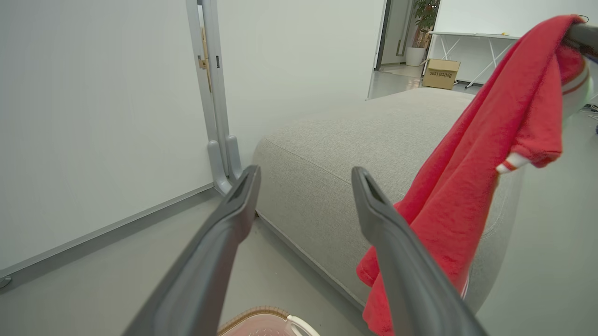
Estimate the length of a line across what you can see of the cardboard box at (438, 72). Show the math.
True size: about 36.8 cm
Edge pixels: (425, 71), (455, 75)
Size in pixels = sqrt((455 - 425)^2 + (75 - 71)^2) = 30 px
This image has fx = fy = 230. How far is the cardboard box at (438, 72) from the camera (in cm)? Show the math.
Distance = focal length * true size / size in pixels = 230 * 36.8 / 30 = 282.1 cm
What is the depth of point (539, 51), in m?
0.13
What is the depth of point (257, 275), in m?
0.59
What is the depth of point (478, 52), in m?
3.05
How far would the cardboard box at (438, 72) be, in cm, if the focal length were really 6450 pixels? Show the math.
Distance = focal length * true size / size in pixels = 6450 * 36.8 / 30 = 7912.0 cm
